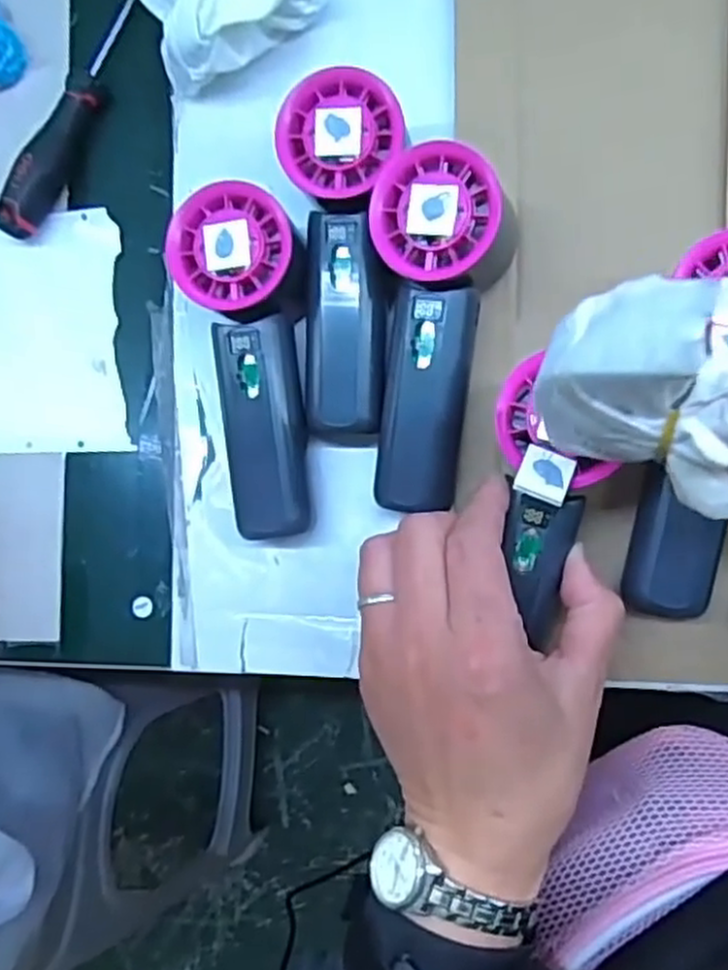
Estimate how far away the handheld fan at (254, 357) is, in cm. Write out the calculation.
Edge pixels: (212, 184), (305, 533)
True size ≈ 17.0 cm
Size in pixels = √((305 - 212)² + (533 - 184)²) = 361 px
Focal length ≈ 770 px
Distance from the camera = focal length × true size / size in pixels = 770 × 17.0 / 361 = 36.3 cm
